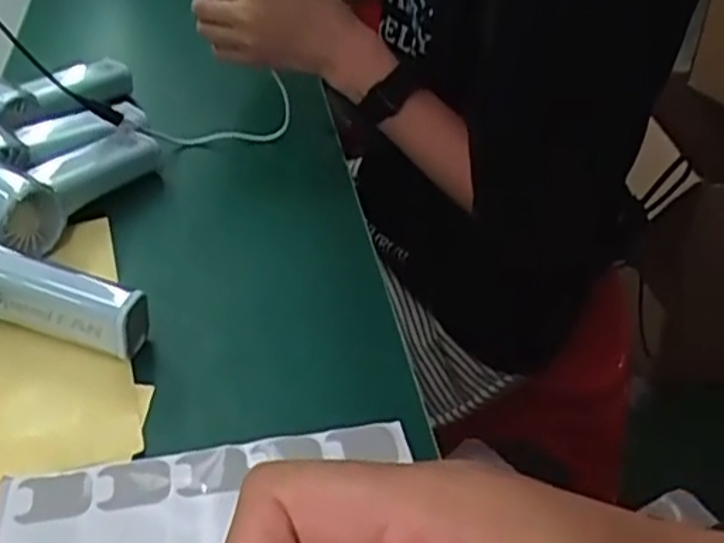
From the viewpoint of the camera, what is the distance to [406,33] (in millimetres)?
711

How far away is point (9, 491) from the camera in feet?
1.199

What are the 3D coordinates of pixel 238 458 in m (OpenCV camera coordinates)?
(-0.060, 0.091, 0.386)

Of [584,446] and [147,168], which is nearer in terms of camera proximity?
[147,168]

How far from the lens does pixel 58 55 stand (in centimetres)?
120.5

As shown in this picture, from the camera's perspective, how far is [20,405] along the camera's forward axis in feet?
1.404

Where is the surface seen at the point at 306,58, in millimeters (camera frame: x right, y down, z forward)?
(-42, -161, 598)

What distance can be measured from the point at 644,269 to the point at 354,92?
2.717 feet

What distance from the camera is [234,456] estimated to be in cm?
38.7

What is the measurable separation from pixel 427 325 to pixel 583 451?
32.1 cm

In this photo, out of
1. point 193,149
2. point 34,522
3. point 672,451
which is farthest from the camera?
point 672,451

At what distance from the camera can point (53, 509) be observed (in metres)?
0.361

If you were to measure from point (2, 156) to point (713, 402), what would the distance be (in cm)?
111.1

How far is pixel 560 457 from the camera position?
929mm

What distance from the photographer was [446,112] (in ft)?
1.949

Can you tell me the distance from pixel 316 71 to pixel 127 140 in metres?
0.151

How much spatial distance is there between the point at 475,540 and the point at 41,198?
1.439ft

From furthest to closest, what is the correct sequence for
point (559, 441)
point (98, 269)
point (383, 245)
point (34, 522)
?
point (559, 441) > point (383, 245) > point (98, 269) > point (34, 522)

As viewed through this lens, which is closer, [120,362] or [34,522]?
[34,522]

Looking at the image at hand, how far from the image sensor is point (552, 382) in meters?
0.863

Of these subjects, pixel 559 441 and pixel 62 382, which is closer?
pixel 62 382

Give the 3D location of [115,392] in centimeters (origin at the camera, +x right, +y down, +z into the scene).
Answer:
(-13.7, 6.7, 43.7)

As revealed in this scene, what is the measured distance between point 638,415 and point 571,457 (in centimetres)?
32.3
